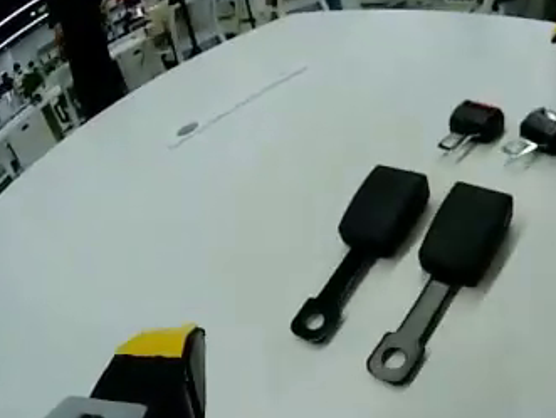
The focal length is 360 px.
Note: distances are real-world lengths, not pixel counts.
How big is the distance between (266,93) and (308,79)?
0.08m

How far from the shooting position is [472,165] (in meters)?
0.31

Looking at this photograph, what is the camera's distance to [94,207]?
0.48 metres

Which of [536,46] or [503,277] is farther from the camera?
[536,46]

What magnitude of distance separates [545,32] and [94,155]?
0.96m

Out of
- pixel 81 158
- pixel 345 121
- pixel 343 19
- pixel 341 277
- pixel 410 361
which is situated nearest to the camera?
pixel 410 361

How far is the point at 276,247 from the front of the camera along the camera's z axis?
12.32 inches

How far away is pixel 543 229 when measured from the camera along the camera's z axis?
22.5cm

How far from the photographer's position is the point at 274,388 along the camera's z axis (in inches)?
8.56

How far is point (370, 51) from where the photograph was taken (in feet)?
2.07

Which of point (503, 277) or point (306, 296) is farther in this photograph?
point (306, 296)

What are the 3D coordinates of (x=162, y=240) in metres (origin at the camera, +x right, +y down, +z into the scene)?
(-0.126, 0.036, 0.371)

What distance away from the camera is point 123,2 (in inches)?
172.33

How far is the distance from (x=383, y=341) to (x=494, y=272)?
9.6cm

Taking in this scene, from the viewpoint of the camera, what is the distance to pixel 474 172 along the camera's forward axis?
299 millimetres

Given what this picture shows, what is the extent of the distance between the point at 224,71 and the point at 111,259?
0.55m

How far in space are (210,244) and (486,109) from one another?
315 millimetres

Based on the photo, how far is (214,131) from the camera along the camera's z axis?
1.740 feet

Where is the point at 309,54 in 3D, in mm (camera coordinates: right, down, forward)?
(56, -325, 705)

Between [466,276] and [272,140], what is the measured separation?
312 millimetres

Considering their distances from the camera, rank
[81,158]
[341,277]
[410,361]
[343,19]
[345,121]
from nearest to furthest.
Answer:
1. [410,361]
2. [341,277]
3. [345,121]
4. [81,158]
5. [343,19]

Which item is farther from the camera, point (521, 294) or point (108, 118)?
point (108, 118)

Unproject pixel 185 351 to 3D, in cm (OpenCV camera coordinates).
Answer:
(-2.9, 4.1, 9.8)
